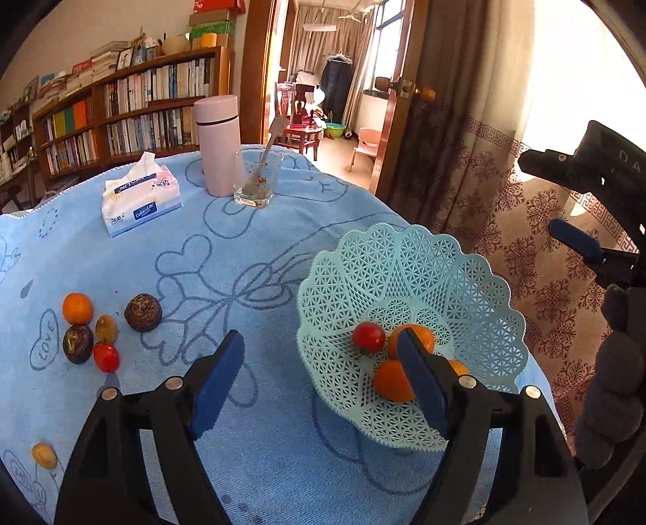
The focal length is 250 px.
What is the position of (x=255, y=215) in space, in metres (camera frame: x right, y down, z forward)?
(-0.090, -0.070, 0.331)

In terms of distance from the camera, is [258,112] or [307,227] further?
[258,112]

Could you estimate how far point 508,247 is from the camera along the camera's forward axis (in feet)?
1.903

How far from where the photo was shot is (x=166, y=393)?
62 mm

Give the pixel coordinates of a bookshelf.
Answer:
(121, 117)

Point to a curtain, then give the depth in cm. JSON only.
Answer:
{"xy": [525, 226], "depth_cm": 52.4}

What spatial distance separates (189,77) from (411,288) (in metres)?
1.323

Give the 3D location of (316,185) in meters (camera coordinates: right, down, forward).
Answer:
(-0.007, -0.139, 0.409)

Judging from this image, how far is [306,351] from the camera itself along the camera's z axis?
16.4 centimetres

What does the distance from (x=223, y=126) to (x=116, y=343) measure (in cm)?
29.8

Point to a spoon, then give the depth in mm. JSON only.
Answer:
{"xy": [272, 139], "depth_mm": 349}

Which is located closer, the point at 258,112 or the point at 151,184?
the point at 151,184

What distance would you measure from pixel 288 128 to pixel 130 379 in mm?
2843

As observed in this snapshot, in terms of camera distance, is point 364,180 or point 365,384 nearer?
point 365,384

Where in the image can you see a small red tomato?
[106,356]

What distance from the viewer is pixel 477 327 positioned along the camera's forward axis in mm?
215

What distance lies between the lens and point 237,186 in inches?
13.30

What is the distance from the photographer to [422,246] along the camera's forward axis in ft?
0.839

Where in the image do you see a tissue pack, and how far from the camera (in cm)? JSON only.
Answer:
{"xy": [137, 200], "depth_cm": 26.8}

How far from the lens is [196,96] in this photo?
0.892 metres

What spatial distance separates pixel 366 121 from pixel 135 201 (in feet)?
13.663

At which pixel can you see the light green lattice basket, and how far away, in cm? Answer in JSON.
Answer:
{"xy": [464, 275], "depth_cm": 23.9}

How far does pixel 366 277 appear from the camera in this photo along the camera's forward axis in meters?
0.252
